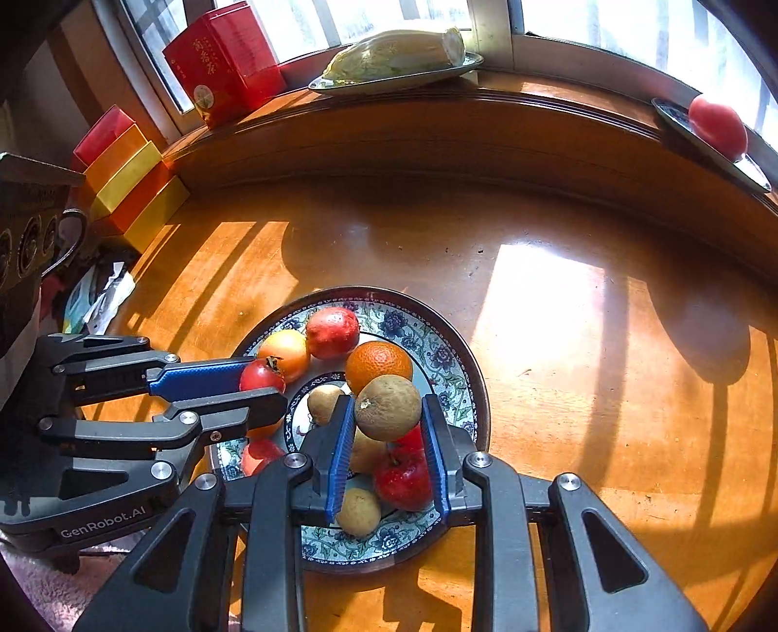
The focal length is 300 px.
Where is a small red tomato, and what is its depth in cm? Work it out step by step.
Location: (333, 327)
Edges: (306, 336), (359, 328)
Size in pixels = sqrt((359 - 306)^2 + (336 - 328)^2) = 54 px
True size ≈ 3.2 cm
Depth = focal length * true size / size in pixels = 300 * 3.2 / 54 = 17.8 cm
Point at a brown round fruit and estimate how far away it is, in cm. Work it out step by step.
Location: (387, 409)
Edges: (363, 432), (412, 384)
Size in pixels = sqrt((412 - 363)^2 + (432 - 384)^2) = 69 px
True size ≈ 2.6 cm
Depth = focal length * true size / size in pixels = 300 * 2.6 / 69 = 11.3 cm
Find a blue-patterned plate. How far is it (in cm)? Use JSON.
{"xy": [447, 369], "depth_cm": 16.7}
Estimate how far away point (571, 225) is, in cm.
21.3
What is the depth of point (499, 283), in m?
0.201
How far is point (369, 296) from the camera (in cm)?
19.5
